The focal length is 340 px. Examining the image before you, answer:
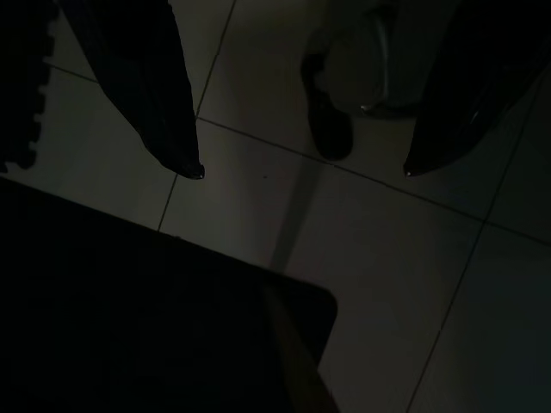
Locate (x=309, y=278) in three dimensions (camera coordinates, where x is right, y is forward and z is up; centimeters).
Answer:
(6.5, 66.4, -12.7)

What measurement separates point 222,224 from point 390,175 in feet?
1.086

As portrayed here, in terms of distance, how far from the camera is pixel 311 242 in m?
0.658

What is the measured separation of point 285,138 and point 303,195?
0.112 meters

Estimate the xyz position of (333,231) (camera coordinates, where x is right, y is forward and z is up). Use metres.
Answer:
(0.110, 0.655, -0.035)

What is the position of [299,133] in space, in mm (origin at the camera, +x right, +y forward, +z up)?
(44, 643, 148)

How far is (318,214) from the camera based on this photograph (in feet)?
2.143

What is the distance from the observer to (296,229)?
0.657 m

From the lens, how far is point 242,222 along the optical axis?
0.659m

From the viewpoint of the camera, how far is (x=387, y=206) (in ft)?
2.120

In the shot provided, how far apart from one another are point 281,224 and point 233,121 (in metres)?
0.214

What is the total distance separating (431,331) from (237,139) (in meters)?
0.536

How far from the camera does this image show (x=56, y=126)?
0.652 m

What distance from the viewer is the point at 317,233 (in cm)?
65.6

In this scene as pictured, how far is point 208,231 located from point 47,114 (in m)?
0.382

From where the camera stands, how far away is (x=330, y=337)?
680mm

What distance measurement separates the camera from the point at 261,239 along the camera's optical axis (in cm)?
66.1

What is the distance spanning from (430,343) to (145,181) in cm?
64.4
